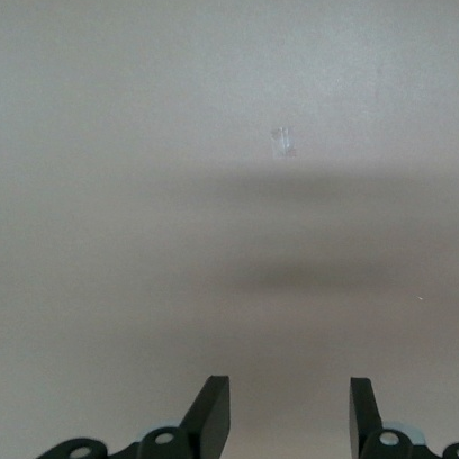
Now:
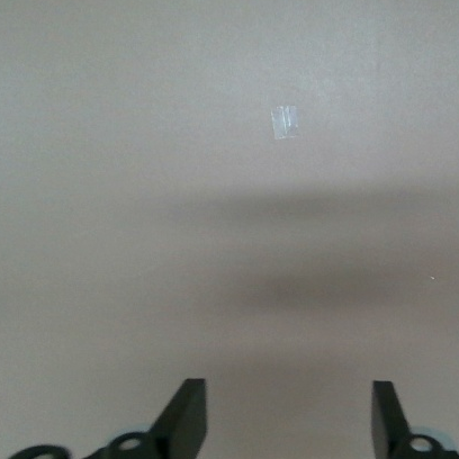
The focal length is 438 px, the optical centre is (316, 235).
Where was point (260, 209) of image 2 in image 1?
[256, 225]
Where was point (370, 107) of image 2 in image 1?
[367, 132]
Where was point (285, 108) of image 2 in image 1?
[284, 129]
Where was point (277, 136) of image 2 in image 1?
[275, 156]
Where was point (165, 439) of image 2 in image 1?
on the gripper
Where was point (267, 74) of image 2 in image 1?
[268, 96]
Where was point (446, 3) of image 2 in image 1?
[445, 35]
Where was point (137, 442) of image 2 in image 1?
on the gripper
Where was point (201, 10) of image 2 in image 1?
[206, 31]
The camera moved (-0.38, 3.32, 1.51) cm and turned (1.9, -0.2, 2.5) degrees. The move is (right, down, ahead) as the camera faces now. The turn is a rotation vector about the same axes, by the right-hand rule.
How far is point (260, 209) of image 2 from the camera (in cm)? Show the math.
Same point in image 1: (256, 225)
Lens distortion: small
Without the rotation = (256, 225) rotated by (-1.9, 0.2, -2.5) degrees = (258, 242)
Parallax in y = 242 − 209 = 33 px
Pixels from centre = 242 − 235 = 7 px
Depth = (focal length × move down − pixels from centre × move ahead) ÷ parallax = (438 × 3.32 − 7 × 1.51) ÷ 33 = (1454.16 − 10.57) ÷ 33 = 1443.59 ÷ 33 = 43.7 cm
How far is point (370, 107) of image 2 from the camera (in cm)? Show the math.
Same point in image 1: (367, 132)
Lens distortion: small
Without the rotation = (367, 132) rotated by (-1.9, 0.2, -2.5) degrees = (364, 145)
Parallax in y = 145 − 107 = 38 px
Pixels from centre = 145 − 235 = -90 px
Depth = (focal length × move down − pixels from centre × move ahead) ÷ parallax = (438 × 3.32 − (-90) × 1.51) ÷ 38 = (1454.16 − (-135.9)) ÷ 38 = 1590.06 ÷ 38 = 41.8 cm
